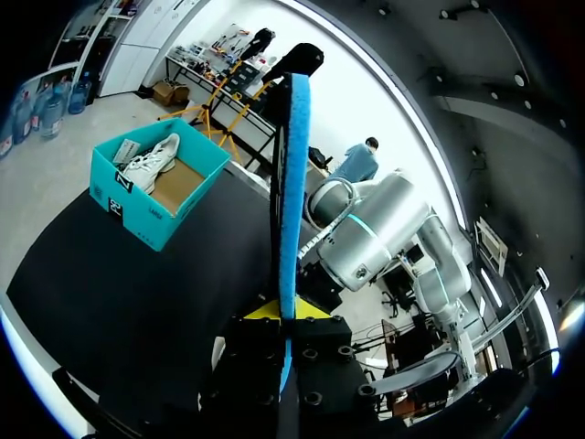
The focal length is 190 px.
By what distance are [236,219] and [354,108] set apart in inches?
110.86

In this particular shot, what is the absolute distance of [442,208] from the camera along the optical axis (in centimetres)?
328.4

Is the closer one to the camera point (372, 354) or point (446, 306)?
point (446, 306)

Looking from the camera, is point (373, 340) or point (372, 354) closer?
point (373, 340)

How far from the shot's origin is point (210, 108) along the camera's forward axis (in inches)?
102.43

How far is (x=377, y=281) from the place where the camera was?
3.754 metres

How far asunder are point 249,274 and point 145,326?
373 mm

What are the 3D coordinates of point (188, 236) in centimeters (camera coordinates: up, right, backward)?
(-3.6, -30.1, -51.7)

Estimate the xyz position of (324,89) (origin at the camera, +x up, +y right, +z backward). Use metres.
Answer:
(2.058, 0.515, -2.392)

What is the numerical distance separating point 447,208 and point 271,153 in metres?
3.932

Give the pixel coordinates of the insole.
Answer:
(292,174)

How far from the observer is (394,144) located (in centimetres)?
275.8

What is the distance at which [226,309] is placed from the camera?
461 millimetres

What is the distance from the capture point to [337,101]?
249.1 centimetres

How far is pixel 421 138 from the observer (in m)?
2.592

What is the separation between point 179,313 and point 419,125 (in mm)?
3365

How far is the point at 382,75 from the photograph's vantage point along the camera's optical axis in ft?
6.163

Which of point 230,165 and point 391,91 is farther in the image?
point 391,91

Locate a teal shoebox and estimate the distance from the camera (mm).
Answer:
(154, 187), 503 mm
